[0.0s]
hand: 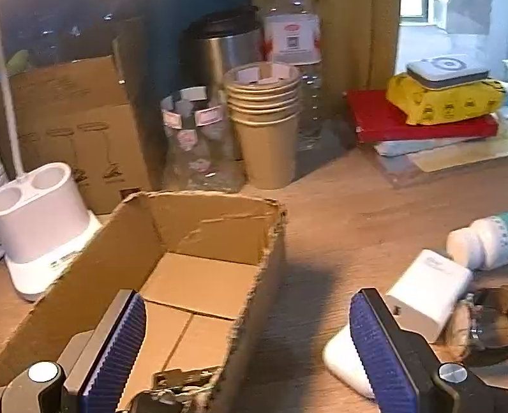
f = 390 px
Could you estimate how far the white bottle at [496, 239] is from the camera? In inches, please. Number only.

10.4

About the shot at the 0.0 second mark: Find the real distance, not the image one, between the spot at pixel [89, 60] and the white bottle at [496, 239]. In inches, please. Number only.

13.8

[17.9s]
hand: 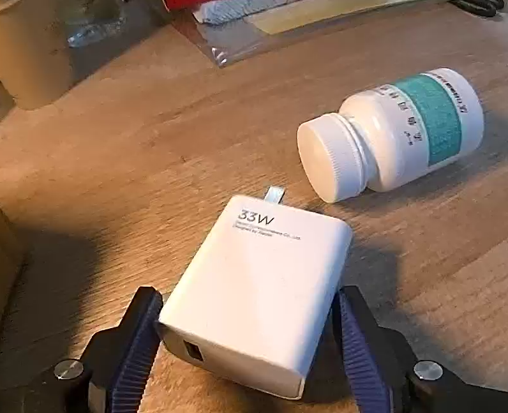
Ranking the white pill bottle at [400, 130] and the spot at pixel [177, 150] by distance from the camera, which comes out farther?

spot at pixel [177, 150]

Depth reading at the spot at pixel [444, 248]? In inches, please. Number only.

5.9

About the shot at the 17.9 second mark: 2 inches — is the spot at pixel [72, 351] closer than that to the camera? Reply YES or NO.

NO.

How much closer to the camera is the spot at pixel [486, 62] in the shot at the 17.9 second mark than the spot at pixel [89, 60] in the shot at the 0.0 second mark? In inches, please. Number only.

2.3

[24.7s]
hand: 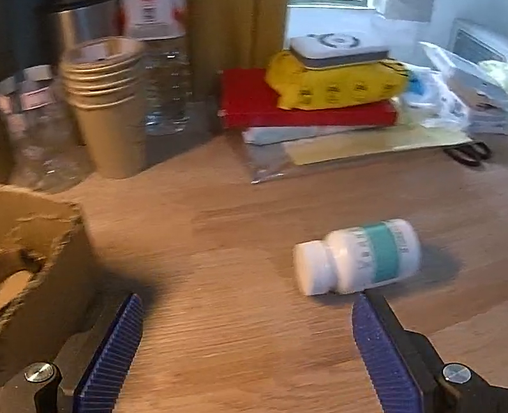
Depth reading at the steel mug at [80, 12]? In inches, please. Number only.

11.9

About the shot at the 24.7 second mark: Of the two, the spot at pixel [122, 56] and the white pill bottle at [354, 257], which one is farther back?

spot at pixel [122, 56]

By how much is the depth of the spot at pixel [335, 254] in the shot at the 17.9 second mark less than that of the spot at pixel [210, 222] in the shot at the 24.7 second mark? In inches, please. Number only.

7.8

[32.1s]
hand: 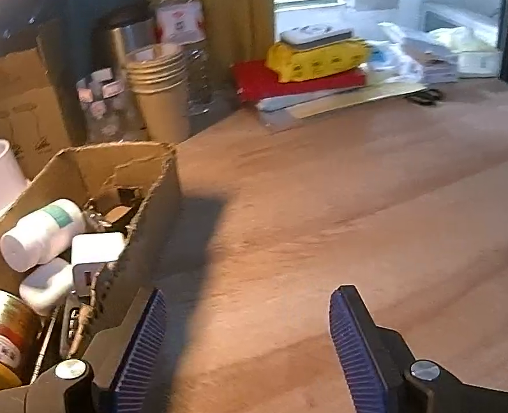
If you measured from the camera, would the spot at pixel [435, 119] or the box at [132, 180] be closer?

box at [132, 180]

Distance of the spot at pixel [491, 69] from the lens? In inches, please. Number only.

22.1

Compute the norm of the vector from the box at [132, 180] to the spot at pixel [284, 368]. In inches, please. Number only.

9.5

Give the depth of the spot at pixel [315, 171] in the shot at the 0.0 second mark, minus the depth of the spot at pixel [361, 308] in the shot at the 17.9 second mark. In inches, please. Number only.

12.9

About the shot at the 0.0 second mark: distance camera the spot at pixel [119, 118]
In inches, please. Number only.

13.4

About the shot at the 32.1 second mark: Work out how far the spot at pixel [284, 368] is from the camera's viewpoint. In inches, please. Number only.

9.9

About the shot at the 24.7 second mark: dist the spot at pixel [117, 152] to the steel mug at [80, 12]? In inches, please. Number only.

5.4

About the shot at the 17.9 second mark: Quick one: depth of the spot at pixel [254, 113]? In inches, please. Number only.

8.3

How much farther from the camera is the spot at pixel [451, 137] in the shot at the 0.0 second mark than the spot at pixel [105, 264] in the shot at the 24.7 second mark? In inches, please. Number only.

5.7

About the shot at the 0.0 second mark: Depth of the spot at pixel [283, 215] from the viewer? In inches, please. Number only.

10.6

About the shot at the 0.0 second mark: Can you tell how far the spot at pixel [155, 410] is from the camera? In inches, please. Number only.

7.7

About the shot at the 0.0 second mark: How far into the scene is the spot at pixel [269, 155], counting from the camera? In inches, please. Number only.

15.1

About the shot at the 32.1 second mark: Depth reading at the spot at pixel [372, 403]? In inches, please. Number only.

2.7

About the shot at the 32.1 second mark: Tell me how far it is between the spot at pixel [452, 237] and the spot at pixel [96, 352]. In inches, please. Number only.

12.7

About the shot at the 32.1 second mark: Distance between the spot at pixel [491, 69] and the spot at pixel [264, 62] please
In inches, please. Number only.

15.6

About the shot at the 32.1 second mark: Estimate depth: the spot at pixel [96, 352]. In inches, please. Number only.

3.4

